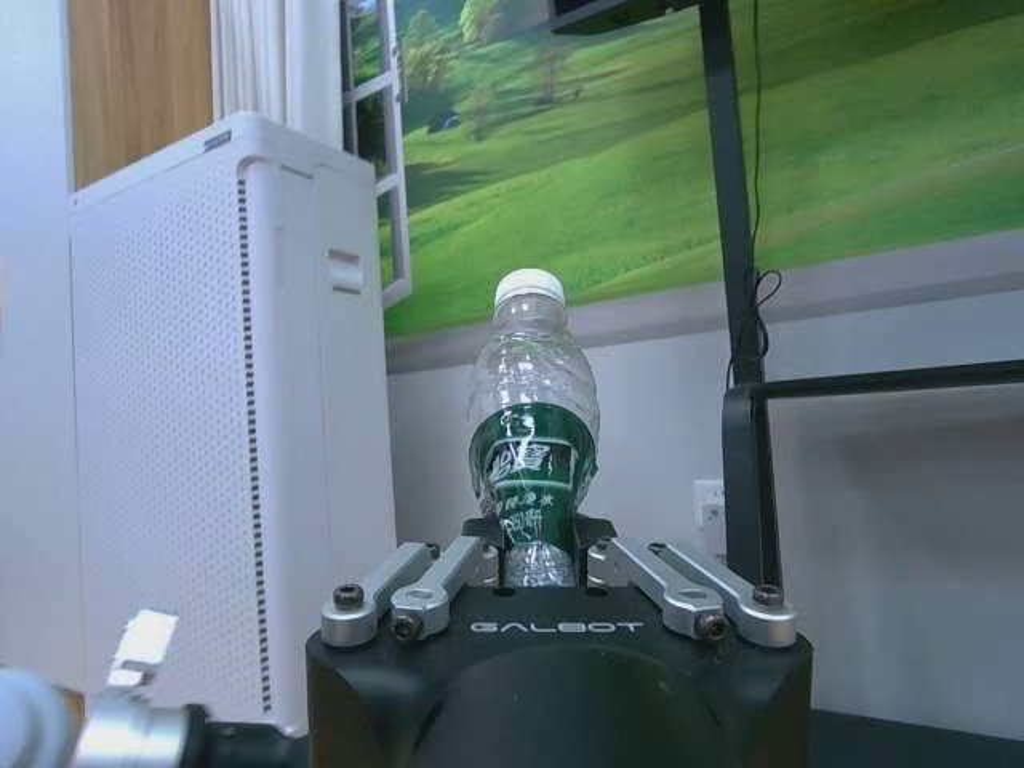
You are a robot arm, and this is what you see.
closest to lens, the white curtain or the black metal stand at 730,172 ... the black metal stand
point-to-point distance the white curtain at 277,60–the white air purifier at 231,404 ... 96.7 centimeters
